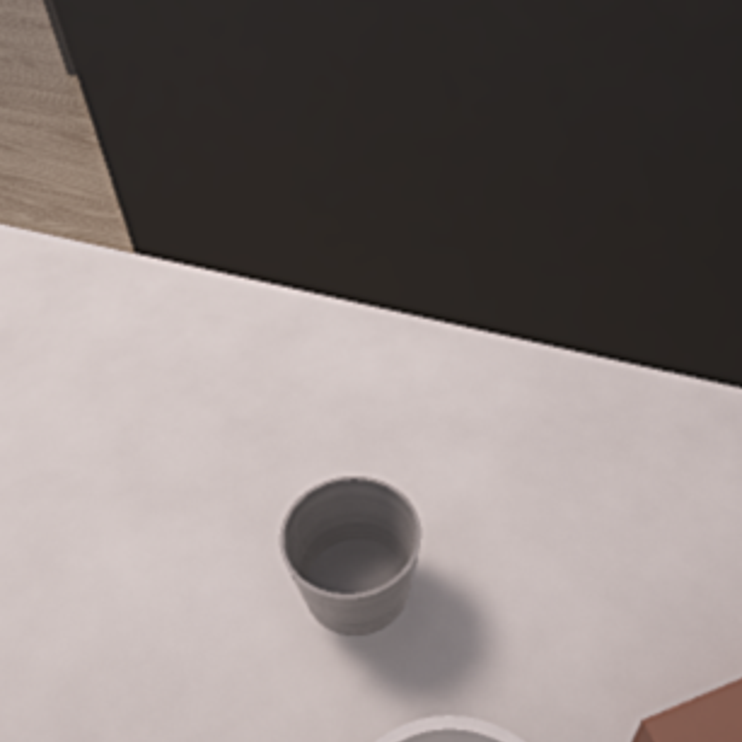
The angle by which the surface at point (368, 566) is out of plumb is 90°.
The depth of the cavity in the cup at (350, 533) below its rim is 3.6 cm.
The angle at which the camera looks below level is 47°.
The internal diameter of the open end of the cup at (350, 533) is 5.0 cm.
